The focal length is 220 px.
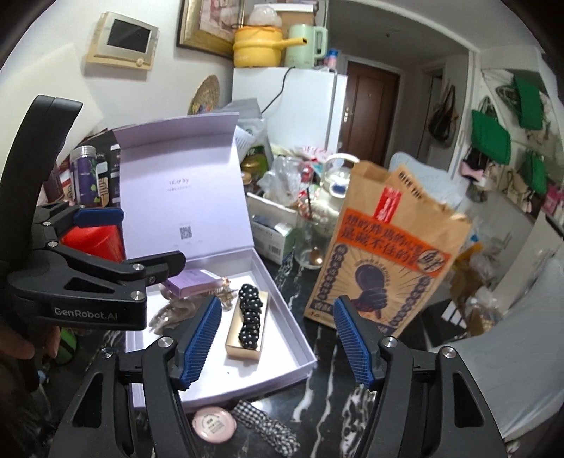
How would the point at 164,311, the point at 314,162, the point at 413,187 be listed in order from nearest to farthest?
1. the point at 413,187
2. the point at 164,311
3. the point at 314,162

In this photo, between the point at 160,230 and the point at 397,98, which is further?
the point at 397,98

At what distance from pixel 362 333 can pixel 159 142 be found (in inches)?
16.23

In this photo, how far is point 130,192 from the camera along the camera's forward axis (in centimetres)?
30.4

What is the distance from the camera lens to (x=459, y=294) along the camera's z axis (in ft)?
3.91

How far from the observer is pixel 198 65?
622mm

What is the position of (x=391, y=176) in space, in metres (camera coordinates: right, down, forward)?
(0.136, -0.077, 0.227)

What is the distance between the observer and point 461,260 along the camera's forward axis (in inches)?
54.60

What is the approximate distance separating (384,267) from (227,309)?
0.788ft

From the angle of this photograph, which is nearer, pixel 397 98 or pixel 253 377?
pixel 253 377

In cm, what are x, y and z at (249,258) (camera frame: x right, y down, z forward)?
(-5.1, 3.2, 38.7)

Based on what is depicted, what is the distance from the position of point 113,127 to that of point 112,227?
34.7 centimetres

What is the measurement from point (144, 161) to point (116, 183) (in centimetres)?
7.6

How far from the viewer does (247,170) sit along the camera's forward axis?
53.6cm

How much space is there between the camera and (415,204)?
18.2 centimetres

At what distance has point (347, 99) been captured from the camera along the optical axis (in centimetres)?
296.8

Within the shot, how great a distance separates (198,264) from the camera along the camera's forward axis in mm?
346

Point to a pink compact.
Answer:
[213, 423]
